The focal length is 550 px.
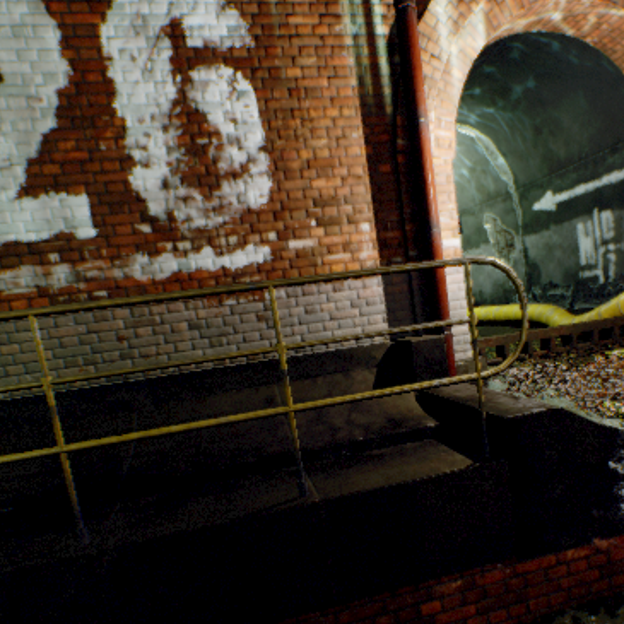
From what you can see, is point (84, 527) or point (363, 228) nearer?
point (84, 527)

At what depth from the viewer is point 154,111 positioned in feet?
17.6

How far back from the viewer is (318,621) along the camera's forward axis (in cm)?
322

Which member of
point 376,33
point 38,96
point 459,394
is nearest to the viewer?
point 459,394

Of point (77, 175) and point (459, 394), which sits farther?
point (77, 175)

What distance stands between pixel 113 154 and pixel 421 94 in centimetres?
285

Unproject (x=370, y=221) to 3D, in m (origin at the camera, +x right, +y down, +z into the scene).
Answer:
(0.62, -0.88, 5.64)

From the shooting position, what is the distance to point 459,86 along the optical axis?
5837 mm

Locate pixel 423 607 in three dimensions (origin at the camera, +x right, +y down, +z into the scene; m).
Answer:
(0.73, 1.95, 3.32)

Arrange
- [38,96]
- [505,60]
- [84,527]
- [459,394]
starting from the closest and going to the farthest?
[84,527]
[459,394]
[38,96]
[505,60]

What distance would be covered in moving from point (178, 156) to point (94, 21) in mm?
1229

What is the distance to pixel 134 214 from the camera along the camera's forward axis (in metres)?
5.32

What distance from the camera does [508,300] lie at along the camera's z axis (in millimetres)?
12349

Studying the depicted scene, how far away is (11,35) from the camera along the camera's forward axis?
5232mm

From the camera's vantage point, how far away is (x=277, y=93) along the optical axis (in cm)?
554

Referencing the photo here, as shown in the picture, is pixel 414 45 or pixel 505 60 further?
pixel 505 60

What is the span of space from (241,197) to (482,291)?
9291mm

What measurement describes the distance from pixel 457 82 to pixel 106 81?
330cm

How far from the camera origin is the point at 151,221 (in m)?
5.34

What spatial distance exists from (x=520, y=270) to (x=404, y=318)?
23.7 ft

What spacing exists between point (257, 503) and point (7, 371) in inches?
118

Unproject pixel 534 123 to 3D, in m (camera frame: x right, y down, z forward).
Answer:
(4.03, -3.31, 9.91)

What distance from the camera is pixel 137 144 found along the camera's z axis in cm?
535
